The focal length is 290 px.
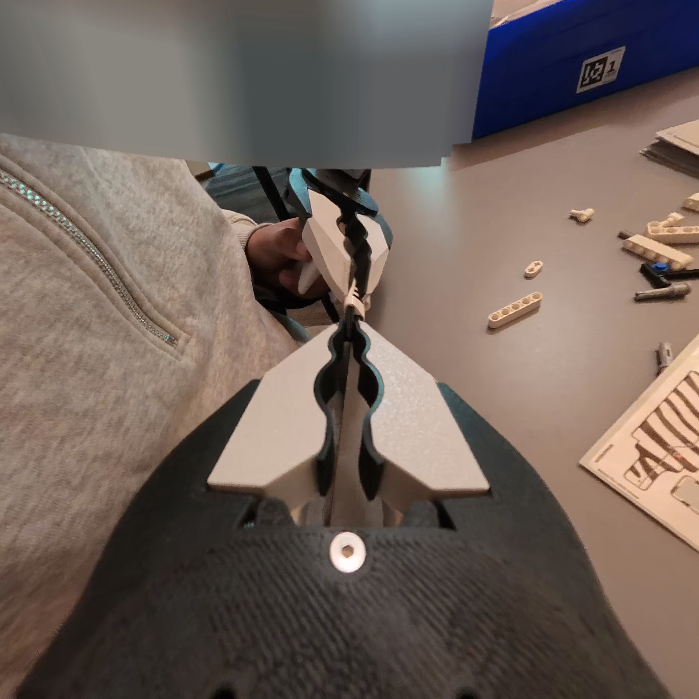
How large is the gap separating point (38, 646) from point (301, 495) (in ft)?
0.433

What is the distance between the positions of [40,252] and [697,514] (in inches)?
11.38

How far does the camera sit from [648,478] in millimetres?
131

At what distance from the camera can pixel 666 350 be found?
0.158 metres

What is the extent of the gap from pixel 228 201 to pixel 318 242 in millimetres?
3214

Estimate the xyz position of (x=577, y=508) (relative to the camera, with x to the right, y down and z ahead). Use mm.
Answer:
(104, 73, 134)

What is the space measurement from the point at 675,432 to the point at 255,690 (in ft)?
0.629

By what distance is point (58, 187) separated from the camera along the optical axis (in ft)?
0.435

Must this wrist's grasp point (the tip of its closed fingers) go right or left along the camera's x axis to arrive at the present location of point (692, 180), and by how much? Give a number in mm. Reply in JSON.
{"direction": "right", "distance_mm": 273}

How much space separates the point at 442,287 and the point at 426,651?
0.776 ft

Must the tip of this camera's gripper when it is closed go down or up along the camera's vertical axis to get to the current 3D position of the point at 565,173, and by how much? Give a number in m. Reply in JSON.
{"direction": "up", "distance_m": 0.159}

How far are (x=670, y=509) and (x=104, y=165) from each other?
32.2 centimetres

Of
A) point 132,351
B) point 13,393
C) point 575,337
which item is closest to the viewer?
point 13,393

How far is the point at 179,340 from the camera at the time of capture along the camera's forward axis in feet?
0.555

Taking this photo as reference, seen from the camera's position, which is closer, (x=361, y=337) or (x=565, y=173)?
(x=361, y=337)

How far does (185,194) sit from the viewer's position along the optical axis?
218 mm

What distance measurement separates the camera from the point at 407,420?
8.0 centimetres

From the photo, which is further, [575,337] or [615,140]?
[615,140]

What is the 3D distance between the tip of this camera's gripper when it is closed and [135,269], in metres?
0.120

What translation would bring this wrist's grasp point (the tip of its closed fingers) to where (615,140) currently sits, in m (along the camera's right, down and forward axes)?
(0.270, -0.198, 0.146)

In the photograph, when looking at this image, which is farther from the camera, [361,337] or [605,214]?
[605,214]

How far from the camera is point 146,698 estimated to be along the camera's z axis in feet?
0.120

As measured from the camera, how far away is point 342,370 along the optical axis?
22.9 cm

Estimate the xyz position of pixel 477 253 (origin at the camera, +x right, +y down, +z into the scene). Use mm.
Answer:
(113, -85, 260)

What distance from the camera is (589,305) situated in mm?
195

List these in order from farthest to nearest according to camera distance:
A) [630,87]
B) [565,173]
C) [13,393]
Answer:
[630,87]
[565,173]
[13,393]

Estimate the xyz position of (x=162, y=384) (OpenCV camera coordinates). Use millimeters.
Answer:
(-97, 18, 152)
